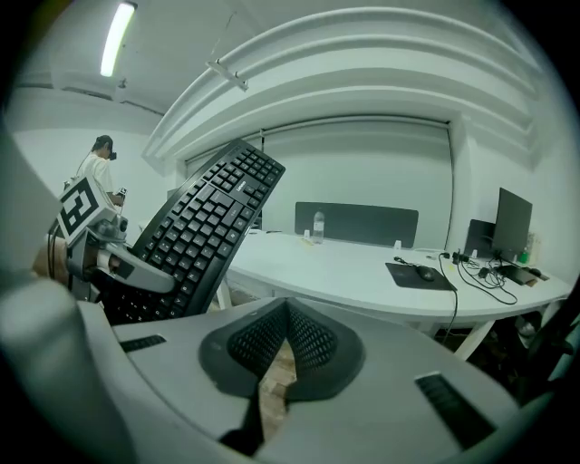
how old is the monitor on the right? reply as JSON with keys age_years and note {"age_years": null, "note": "can't tell the monitor's age from a photo"}
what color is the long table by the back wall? White
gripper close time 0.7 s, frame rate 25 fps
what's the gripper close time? 0.7 s
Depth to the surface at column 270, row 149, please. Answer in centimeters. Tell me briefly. It's roughly 130 centimeters from the lens.
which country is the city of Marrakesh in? Morocco
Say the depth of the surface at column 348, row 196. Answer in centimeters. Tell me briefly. That's 105 centimeters.
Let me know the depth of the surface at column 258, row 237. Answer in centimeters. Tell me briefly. Roughly 94 centimeters.
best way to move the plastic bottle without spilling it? Keep it upright, grip gently
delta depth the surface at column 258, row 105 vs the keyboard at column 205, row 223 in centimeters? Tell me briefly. Around 87 centimeters, I think.
